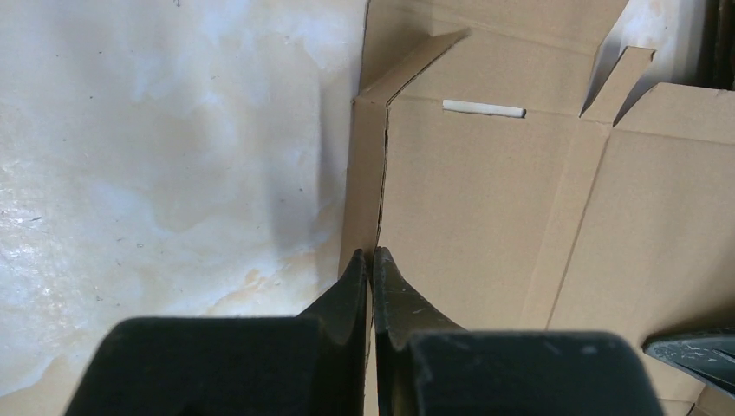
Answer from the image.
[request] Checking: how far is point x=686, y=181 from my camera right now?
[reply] 22.3 cm
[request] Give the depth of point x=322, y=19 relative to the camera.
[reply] 13.1 cm
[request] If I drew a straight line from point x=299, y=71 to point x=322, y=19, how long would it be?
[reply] 2.0 cm
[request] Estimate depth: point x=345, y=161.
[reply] 15.3 cm
